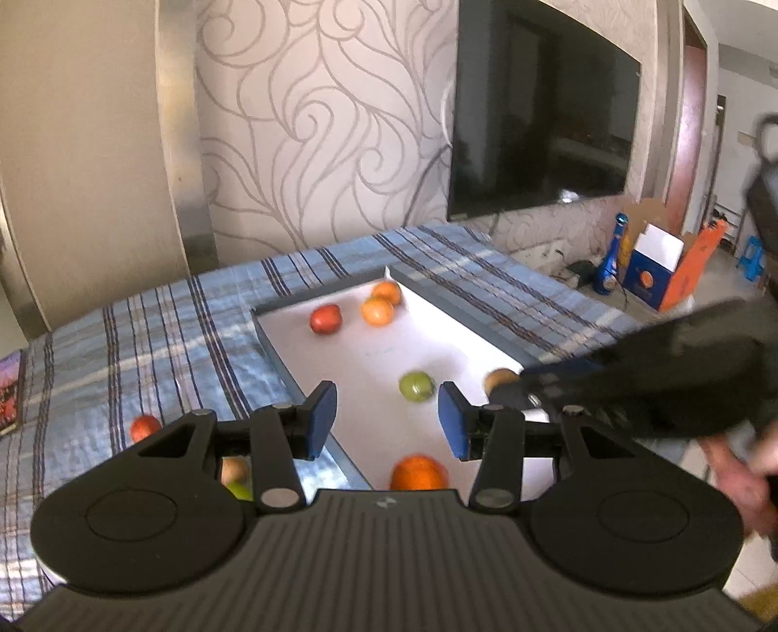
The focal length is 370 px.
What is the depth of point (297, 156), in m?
0.584
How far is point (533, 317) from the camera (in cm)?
41.7
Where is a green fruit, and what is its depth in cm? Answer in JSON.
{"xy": [416, 385], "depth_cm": 28.7}
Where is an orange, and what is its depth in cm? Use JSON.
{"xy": [418, 474], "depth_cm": 20.5}
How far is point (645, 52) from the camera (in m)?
0.969
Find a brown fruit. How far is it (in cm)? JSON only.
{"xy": [500, 378], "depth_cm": 20.0}
